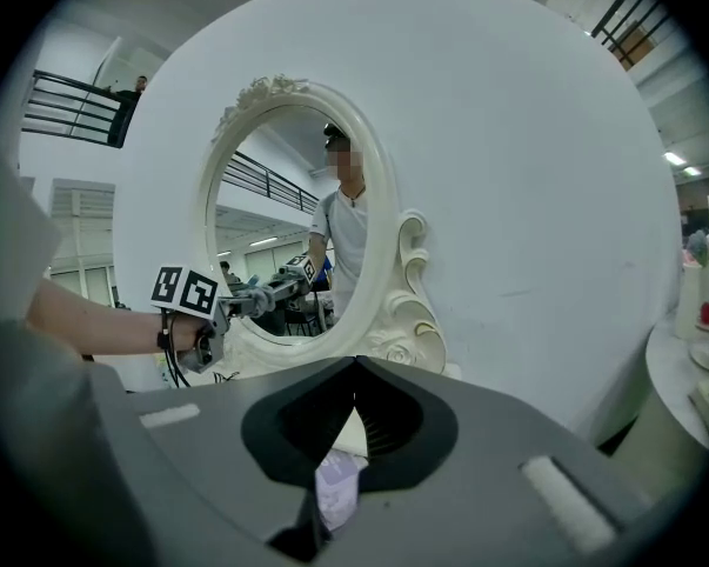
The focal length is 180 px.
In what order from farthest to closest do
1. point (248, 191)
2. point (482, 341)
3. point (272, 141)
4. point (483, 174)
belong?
point (272, 141), point (248, 191), point (482, 341), point (483, 174)

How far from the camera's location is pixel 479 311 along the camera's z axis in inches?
10.43

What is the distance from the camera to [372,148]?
0.24 metres

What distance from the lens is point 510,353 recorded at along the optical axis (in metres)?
0.26

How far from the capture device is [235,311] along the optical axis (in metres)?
0.29

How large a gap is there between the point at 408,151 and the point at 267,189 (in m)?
4.08

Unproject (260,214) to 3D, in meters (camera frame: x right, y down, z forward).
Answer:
(-1.886, -1.355, 3.180)

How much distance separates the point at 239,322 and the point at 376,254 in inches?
15.18

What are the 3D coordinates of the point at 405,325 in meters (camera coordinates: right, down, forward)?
(0.085, 0.071, 0.290)

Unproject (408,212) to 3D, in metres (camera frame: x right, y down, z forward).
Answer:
(0.083, -0.109, 0.253)

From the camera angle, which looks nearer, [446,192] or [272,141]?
[446,192]

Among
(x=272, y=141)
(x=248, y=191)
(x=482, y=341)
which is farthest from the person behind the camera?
(x=272, y=141)

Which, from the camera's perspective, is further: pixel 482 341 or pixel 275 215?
pixel 275 215

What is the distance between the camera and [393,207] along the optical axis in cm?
25.7

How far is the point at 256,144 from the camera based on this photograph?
2.93 m

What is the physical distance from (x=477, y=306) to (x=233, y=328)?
1.735 feet

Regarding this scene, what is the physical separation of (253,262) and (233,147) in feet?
13.91

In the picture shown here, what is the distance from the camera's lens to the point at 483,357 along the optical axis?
275mm

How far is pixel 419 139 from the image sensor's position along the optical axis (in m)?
0.23

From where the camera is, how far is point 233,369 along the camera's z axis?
0.41 metres

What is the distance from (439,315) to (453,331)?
0.04 metres

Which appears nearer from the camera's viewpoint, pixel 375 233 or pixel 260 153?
pixel 375 233

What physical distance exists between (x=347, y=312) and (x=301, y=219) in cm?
492.5
